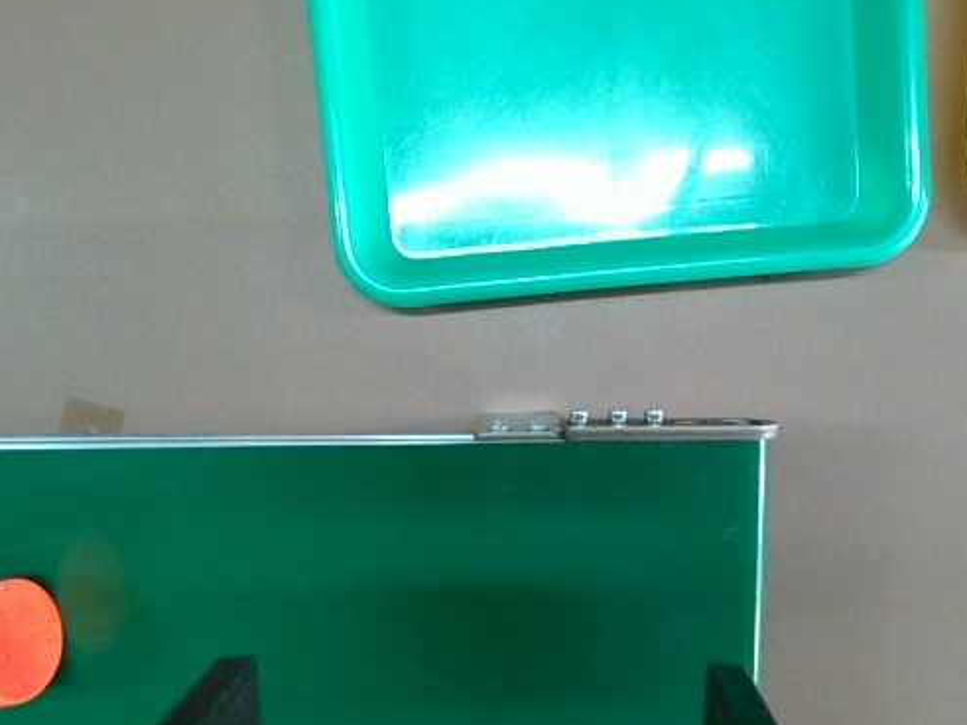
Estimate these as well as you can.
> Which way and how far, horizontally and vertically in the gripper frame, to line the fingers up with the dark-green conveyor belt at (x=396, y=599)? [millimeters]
The alignment correction needed for the dark-green conveyor belt at (x=396, y=599) in the tool frame is 43 mm to the left and 31 mm down.
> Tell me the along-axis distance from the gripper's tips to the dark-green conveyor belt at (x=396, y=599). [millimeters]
The dark-green conveyor belt at (x=396, y=599) is 129 mm ahead.
